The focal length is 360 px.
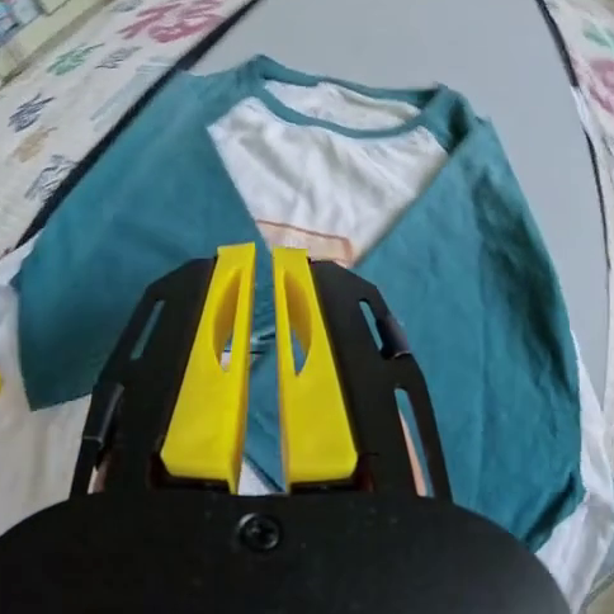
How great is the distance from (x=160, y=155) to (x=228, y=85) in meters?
0.150

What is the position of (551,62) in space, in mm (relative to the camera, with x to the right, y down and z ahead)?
(441, -397, 447)

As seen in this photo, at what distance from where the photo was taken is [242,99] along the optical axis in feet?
1.323

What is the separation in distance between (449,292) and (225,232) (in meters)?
0.211

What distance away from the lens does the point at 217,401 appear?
0.072 meters

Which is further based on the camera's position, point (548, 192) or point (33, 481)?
point (548, 192)

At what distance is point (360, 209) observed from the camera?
34.2 cm

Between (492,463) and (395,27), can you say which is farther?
(395,27)

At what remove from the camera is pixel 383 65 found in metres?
0.438

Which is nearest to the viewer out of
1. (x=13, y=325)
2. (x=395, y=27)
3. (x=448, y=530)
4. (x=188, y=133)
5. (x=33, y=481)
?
(x=448, y=530)

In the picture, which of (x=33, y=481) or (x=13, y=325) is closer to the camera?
(x=33, y=481)

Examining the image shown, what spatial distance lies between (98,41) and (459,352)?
933 mm

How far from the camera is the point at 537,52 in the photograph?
458 mm

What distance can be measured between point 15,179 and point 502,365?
0.669 metres

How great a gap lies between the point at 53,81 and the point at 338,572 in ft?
2.864

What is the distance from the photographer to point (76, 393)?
27.2cm

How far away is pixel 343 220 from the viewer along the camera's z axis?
1.114 ft

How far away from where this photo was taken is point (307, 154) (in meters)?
0.368

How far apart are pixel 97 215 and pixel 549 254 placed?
479 mm

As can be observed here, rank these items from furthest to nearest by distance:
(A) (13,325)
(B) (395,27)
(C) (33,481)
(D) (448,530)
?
(B) (395,27)
(A) (13,325)
(C) (33,481)
(D) (448,530)

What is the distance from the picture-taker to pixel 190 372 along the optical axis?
7.6 cm

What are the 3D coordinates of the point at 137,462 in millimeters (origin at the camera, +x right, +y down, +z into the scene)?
(-31, 30, 60)

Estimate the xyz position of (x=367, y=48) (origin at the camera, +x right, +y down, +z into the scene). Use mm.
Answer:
(104, -391, 457)
